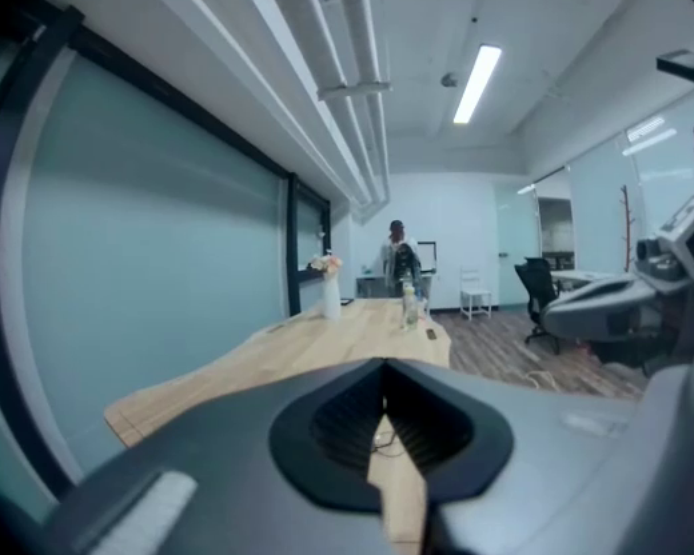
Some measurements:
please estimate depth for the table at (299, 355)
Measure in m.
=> 0.651 meters
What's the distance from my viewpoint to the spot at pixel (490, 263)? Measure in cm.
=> 296.9 centimeters
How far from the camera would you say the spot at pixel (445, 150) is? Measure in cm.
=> 300.0 centimeters
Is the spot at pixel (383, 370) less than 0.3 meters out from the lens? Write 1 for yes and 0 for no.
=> 1
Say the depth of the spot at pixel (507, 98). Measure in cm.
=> 172.9 centimeters
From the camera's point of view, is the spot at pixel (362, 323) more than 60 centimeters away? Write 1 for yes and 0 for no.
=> 1
